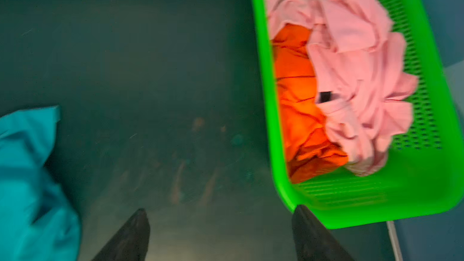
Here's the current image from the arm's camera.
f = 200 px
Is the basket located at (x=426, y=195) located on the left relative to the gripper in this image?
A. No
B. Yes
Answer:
A
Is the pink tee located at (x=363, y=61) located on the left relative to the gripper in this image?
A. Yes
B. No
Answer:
B
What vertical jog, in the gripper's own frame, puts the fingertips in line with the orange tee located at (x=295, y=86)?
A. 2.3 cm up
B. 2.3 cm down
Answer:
B
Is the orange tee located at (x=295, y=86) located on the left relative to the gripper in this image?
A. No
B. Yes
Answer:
A
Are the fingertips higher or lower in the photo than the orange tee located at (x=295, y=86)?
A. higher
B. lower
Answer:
B
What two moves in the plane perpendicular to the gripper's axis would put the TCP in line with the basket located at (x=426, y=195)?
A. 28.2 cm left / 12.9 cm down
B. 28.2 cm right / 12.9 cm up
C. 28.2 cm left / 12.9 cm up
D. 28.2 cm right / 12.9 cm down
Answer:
D
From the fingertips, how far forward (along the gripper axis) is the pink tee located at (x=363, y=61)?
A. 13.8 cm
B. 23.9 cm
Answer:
B
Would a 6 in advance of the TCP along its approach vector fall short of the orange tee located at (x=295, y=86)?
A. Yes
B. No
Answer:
A
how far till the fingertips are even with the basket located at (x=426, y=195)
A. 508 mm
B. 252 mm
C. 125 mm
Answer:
C
